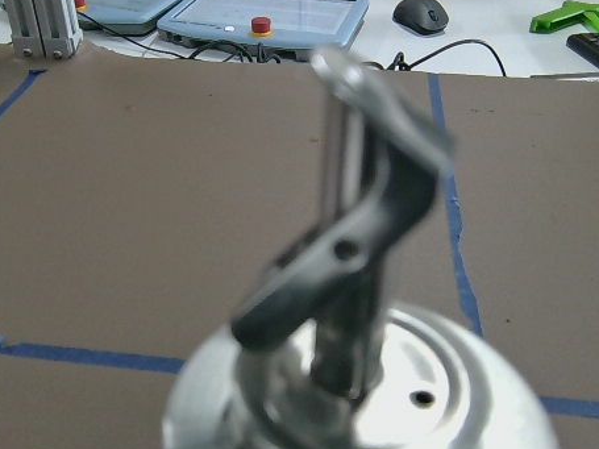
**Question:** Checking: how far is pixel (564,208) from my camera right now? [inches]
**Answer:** Its depth is about 18.0 inches.

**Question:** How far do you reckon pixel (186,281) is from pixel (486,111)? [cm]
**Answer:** My estimate is 34.3 centimetres.

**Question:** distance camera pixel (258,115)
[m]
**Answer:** It's about 0.557 metres away.

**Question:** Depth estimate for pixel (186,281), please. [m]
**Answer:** Close to 0.381 metres.

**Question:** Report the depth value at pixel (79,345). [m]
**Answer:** It's about 0.337 metres away.

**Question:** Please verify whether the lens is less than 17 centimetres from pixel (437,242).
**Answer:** No.

